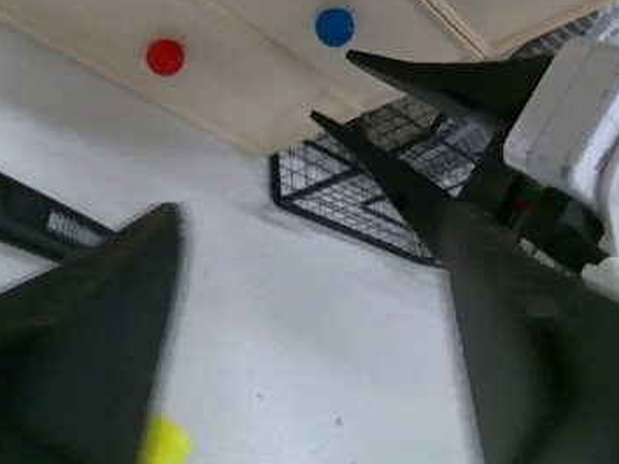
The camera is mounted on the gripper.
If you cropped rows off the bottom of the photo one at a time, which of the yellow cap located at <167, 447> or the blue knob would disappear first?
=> the yellow cap
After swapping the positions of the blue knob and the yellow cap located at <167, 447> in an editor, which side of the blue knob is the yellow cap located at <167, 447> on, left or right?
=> right
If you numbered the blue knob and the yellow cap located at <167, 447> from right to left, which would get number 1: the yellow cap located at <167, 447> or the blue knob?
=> the blue knob
